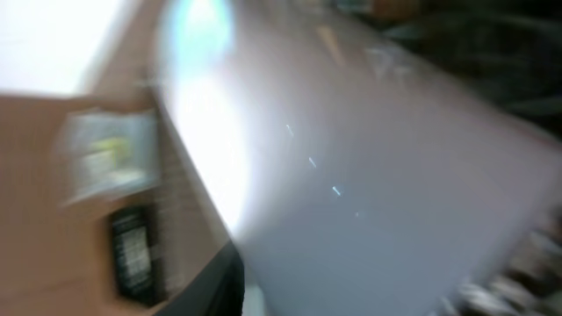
Query: What's the camera depth reading for the spot at pixel <136, 232>? Answer in centimetres. Leave out the unit.
Result: 56.7
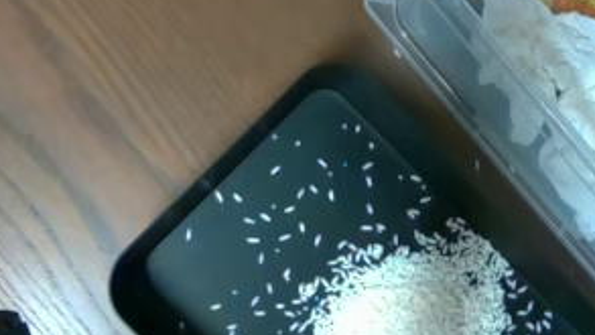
Query: What's the camera depth reading for the spot at pixel <336, 118>? Answer in centimetres. Leave out the unit.
Result: 41.1
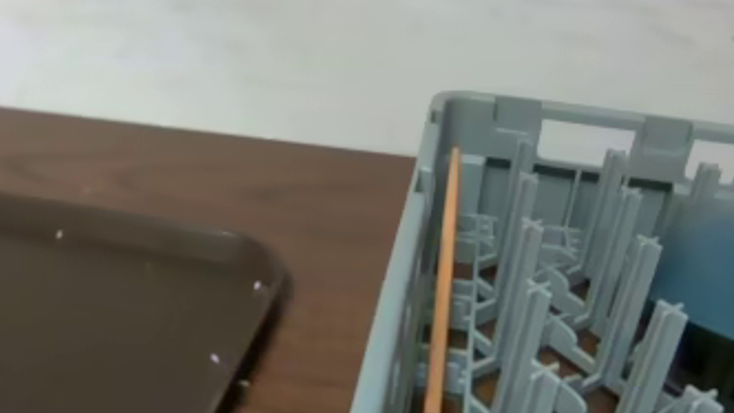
Query: What's the camera depth reading for the spot at pixel <447, 146>? Answer in centimetres. Leave out the unit.
Result: 46.9
